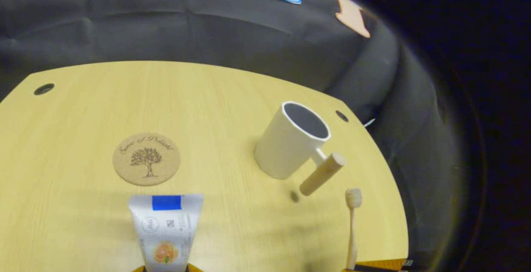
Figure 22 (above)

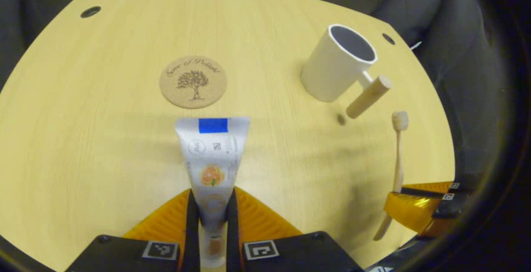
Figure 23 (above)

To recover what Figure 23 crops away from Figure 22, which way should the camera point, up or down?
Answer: Up.
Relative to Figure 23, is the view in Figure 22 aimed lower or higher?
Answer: Higher.
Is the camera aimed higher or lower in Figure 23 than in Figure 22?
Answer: Lower.
